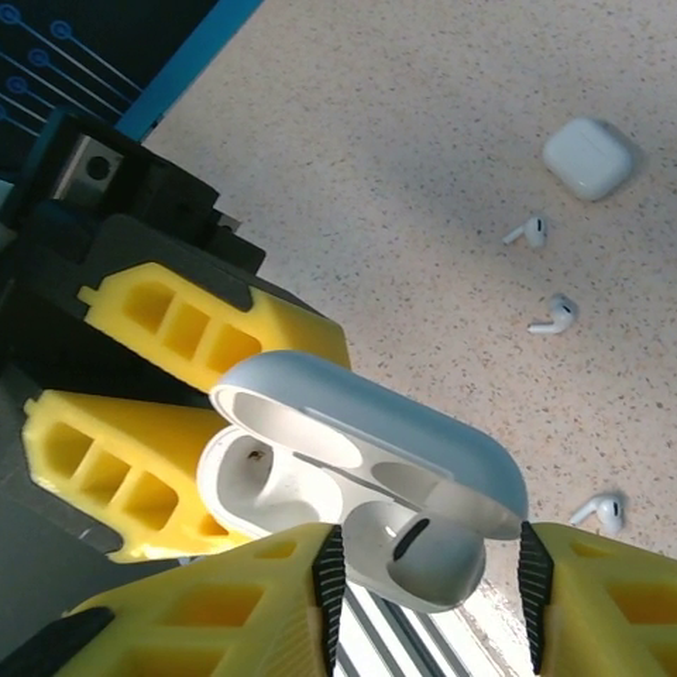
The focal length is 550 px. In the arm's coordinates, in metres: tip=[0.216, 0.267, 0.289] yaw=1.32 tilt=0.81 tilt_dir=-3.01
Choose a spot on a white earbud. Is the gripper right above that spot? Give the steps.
White earbud: at (428, 553)
Where the gripper would land: (451, 544)
Offset right in the image ≈ -0.006 m
Offset up in the image ≈ -0.002 m
Image right, in the arm's axes = (cos(yaw), sin(yaw)) = (cos(1.32), sin(1.32)) = (0.248, 0.969)
Image up, in the arm's axes = (-sin(yaw), cos(yaw)) = (-0.969, 0.248)
Move = offset right · image right + offset up · image up = -0.006 · (0.248, 0.969) + (-0.002) · (-0.969, 0.248) = (0.000, -0.006) m
Target = tip + move = (0.216, 0.267) + (0.000, -0.006) = (0.216, 0.261) m
Distance to move = √(0.000² + (-0.006)²) = 0.006 m
Lined up (within 0.02 m)? 0.006 < 0.02, so yes
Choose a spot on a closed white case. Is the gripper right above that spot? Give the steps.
Closed white case: at (588, 158)
Where the gripper would land: (451, 544)
Offset right in the image ≈ 0.019 m
Offset up in the image ≈ 0.231 m
Image right, in the arm's axes = (cos(yaw), sin(yaw)) = (cos(1.32), sin(1.32)) = (0.248, 0.969)
Image up, in the arm's axes = (-sin(yaw), cos(yaw)) = (-0.969, 0.248)
Move = offset right · image right + offset up · image up = 0.019 · (0.248, 0.969) + 0.231 · (-0.969, 0.248) = (-0.219, 0.076) m
Target = tip + move = (0.216, 0.267) + (-0.219, 0.076) = (-0.003, 0.343) m
Distance to move = √((-0.219)² + 0.076²) = 0.232 m
Lined up (within 0.02 m)? 0.232 ≥ 0.02, so no
